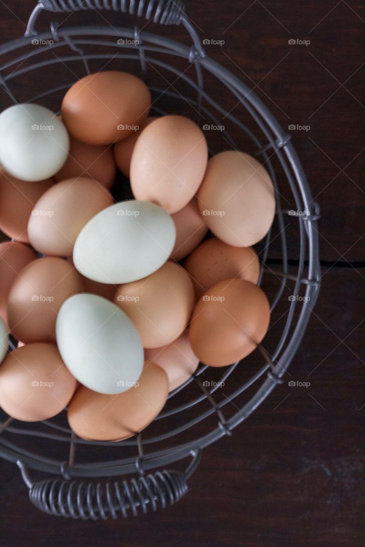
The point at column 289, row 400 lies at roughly 47 cm from the camera.
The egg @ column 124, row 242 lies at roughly 37 cm from the camera.
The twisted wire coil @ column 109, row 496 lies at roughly 37 cm from the camera.
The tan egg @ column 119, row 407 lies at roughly 39 cm from the camera.
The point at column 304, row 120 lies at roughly 46 cm from the camera.
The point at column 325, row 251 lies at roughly 46 cm from the camera.
